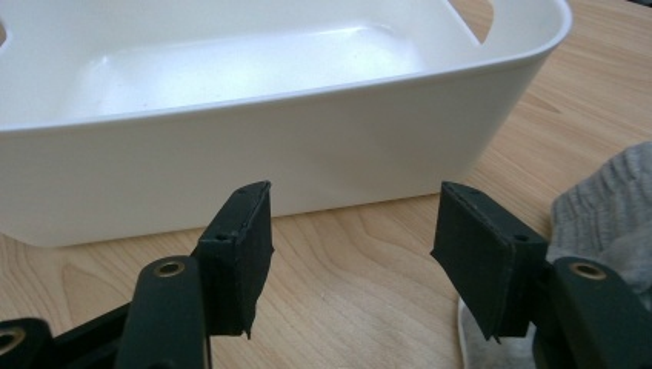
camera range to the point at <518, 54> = 0.110 m
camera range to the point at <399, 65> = 0.261 m
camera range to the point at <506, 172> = 0.199 m
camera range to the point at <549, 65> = 0.257 m
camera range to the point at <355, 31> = 0.292 m
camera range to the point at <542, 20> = 0.132 m
